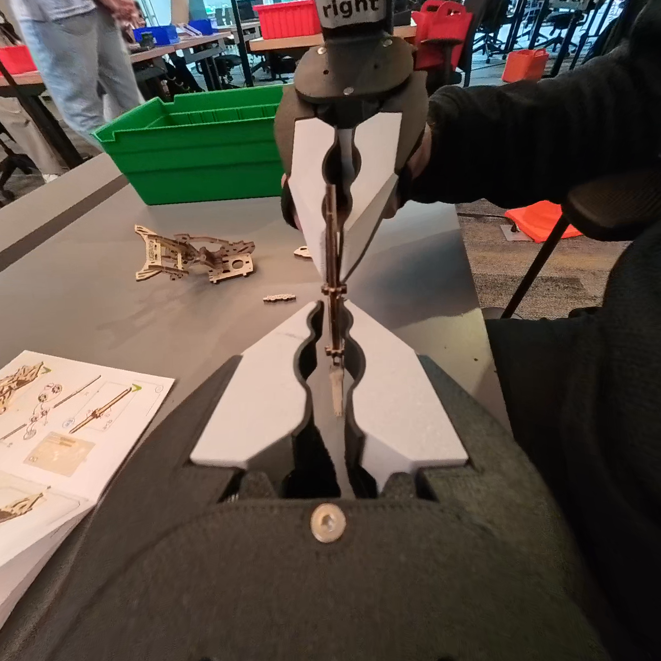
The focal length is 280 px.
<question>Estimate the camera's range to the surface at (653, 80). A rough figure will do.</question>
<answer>roughly 20 cm</answer>
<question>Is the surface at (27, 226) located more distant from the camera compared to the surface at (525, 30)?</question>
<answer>no</answer>
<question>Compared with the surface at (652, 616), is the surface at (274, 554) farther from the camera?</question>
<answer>no</answer>
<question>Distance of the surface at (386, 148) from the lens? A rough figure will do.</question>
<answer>roughly 15 cm</answer>
